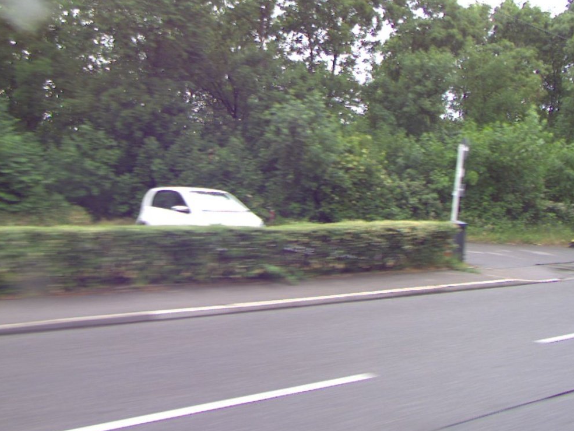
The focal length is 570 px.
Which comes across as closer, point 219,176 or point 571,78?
point 219,176

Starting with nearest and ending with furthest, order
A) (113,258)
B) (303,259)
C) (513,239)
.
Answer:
(113,258), (303,259), (513,239)

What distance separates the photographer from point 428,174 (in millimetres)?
26475

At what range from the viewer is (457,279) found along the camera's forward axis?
1190cm

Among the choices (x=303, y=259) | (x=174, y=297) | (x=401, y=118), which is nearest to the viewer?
(x=174, y=297)

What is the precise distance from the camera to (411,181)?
25.9m

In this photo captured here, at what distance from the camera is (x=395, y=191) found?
83.3ft

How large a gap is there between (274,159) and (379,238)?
11.9m

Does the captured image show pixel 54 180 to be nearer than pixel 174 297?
No

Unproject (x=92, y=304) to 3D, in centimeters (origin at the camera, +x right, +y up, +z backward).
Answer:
(-257, -113, -734)

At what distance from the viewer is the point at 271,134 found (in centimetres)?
2279

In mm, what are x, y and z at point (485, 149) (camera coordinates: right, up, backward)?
(7912, 2588, -24858)

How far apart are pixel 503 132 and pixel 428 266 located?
530 inches

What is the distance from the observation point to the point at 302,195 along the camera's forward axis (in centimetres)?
2439

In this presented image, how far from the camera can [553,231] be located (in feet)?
83.3

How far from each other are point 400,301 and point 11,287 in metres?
5.95

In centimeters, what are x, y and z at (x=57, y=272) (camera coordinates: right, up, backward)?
(-334, -80, -800)

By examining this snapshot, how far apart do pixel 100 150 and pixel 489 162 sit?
52.0 feet

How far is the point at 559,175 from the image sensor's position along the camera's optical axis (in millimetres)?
27401

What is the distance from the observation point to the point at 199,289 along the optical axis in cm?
882

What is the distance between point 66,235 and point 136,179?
14228mm

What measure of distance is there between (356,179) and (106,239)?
1685cm

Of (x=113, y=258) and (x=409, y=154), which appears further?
(x=409, y=154)
